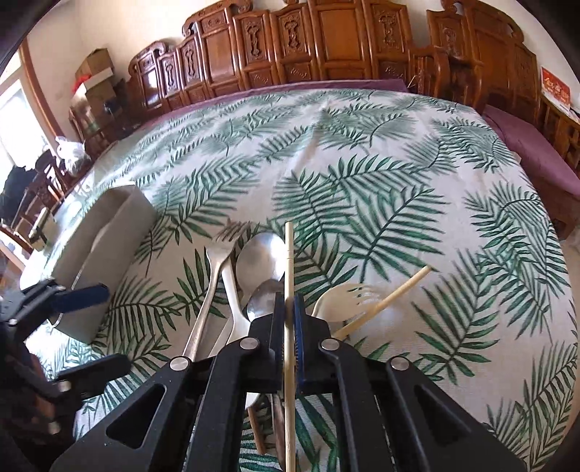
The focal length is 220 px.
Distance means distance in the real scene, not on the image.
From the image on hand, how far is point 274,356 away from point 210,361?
0.083ft

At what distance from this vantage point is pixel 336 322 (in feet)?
0.46

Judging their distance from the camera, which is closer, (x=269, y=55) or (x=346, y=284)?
(x=346, y=284)

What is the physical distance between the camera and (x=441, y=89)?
0.38 metres

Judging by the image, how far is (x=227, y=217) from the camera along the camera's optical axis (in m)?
0.23

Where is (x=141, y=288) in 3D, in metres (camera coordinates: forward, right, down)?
(0.194, -0.155, 0.046)

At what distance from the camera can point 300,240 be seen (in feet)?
0.62

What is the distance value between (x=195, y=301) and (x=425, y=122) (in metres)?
0.42

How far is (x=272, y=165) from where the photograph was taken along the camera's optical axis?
26.7cm

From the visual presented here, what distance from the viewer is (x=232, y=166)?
0.942 feet

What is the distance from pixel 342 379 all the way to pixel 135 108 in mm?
2224

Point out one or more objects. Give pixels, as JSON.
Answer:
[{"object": "carved wooden screen", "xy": [326, 44]}]

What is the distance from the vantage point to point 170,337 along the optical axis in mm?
157

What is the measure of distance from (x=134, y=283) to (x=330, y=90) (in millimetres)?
544

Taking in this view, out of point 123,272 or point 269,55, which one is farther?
point 269,55

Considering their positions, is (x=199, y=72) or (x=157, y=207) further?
(x=199, y=72)

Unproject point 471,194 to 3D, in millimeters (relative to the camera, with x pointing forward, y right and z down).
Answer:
(180, 202, -56)

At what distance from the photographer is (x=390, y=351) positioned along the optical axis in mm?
122
